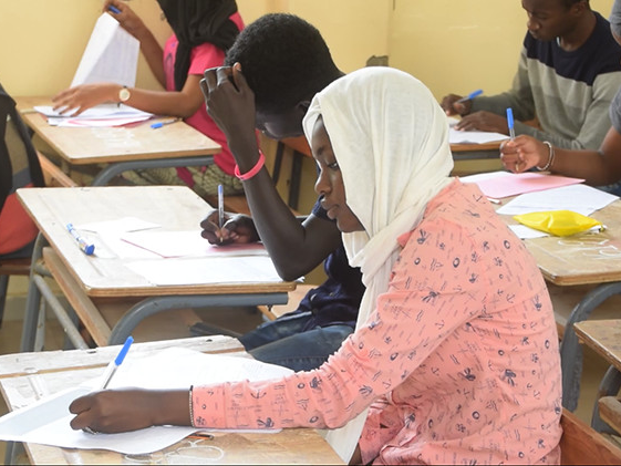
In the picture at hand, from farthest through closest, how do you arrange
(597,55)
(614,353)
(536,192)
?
(597,55)
(536,192)
(614,353)

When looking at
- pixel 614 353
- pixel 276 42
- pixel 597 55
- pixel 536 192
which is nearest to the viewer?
pixel 614 353

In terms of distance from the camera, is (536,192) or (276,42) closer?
(276,42)

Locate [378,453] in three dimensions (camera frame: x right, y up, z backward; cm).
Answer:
(12, -38, -345)

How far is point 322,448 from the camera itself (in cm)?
281

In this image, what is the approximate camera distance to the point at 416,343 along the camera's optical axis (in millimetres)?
2870

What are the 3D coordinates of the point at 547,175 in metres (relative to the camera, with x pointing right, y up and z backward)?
(0.72, 0.17, -6.08)

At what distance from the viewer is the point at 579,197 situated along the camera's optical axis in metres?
5.54

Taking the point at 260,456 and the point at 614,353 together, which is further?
the point at 614,353

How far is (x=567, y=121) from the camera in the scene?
766 centimetres

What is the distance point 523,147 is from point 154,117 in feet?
6.98

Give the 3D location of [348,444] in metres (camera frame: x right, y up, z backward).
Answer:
(0.06, -0.33, -3.14)

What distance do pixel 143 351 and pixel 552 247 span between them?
5.18 feet

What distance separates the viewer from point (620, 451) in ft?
8.80

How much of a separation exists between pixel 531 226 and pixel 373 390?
89.4 inches

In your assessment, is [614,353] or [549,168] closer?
[614,353]

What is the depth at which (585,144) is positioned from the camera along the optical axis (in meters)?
7.10

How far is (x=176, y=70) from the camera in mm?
8091

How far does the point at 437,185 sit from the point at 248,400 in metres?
0.46

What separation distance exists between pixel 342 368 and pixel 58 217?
2.27 meters

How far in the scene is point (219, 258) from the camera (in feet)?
14.9

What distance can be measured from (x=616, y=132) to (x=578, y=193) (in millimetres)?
731

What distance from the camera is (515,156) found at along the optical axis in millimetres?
5936
